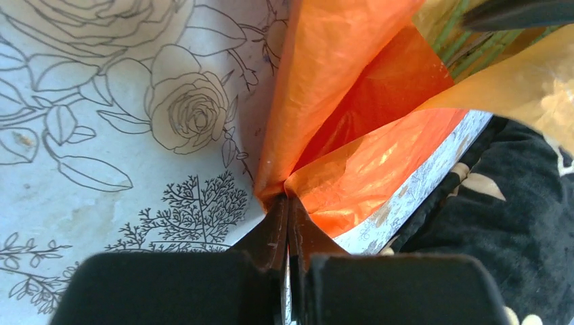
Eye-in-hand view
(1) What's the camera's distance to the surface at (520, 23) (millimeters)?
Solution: The surface at (520, 23) appears at a camera distance of 101 mm.
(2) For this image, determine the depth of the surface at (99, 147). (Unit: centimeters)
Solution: The estimated depth of the surface at (99, 147) from the camera is 7.4 cm.
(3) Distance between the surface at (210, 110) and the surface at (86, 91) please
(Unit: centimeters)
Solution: The direct distance between the surface at (210, 110) and the surface at (86, 91) works out to 3.4 cm.
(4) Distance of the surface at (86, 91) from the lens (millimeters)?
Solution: The surface at (86, 91) appears at a camera distance of 65 mm.
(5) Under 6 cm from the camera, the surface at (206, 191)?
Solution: No
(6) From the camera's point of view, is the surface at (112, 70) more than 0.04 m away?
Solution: Yes
